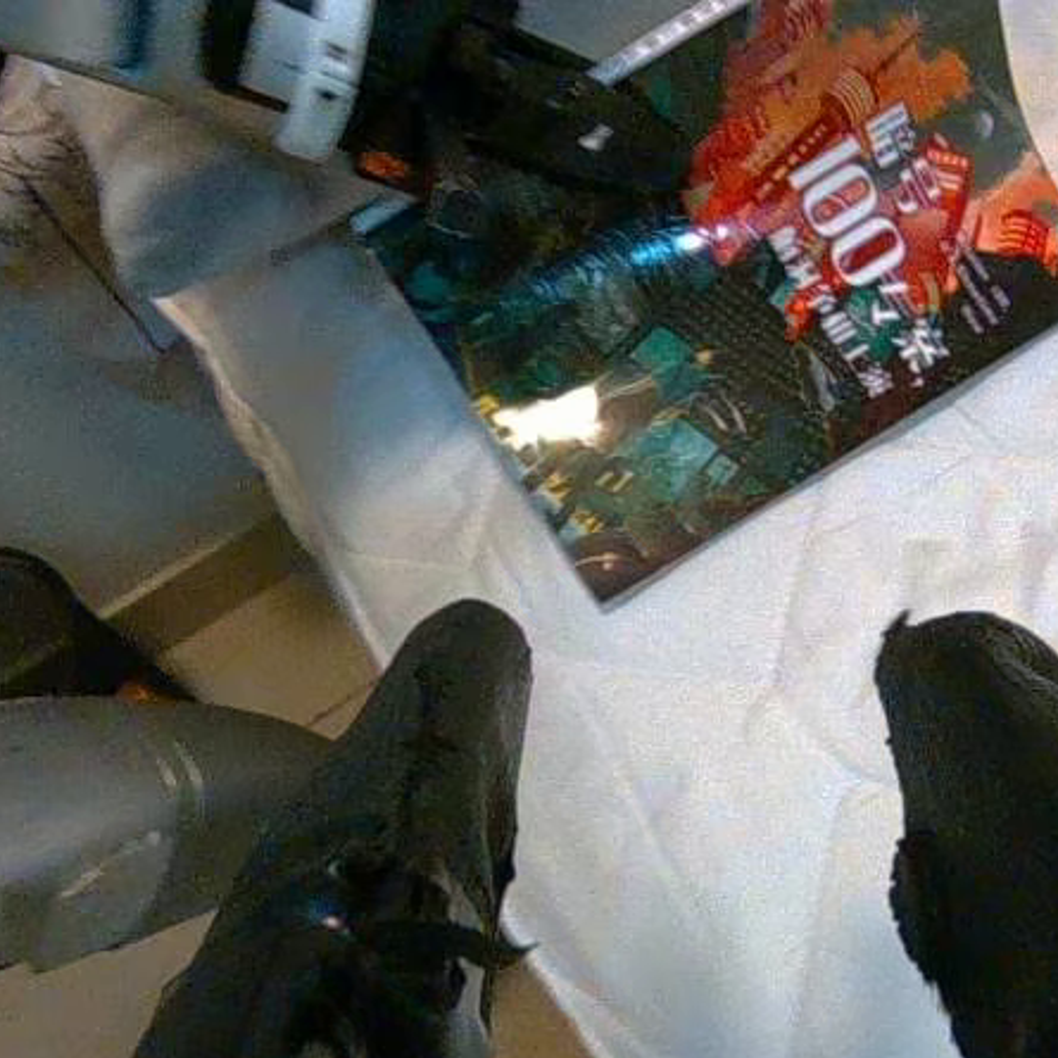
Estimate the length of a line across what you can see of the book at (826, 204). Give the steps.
True size: about 19.6 cm
Opposite edges: (482, 419), (1012, 88)
Size in the image = sqrt((1012 - 482)^2 + (419 - 88)^2) = 625 px
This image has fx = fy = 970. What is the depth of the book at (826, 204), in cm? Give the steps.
Distance = focal length * true size / size in the image = 970 * 19.6 / 625 = 30.4 cm
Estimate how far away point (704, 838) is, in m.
0.268
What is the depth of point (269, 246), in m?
0.338
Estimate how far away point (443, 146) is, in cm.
26.1
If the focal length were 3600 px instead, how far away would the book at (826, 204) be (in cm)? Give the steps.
Distance = focal length * true size / size in the image = 3600 * 19.6 / 625 = 112.9 cm
